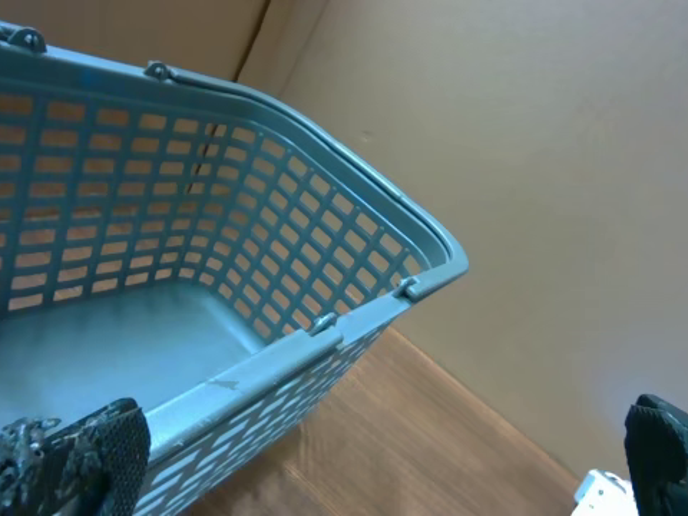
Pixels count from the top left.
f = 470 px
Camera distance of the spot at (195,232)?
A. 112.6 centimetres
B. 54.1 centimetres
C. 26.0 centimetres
B. 54.1 centimetres
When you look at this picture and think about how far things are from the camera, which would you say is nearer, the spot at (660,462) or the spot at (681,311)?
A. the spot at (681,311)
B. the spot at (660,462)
B. the spot at (660,462)
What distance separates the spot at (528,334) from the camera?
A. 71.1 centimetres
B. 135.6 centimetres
A. 71.1 centimetres
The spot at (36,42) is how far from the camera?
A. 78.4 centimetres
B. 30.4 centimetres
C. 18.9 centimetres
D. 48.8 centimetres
B. 30.4 centimetres
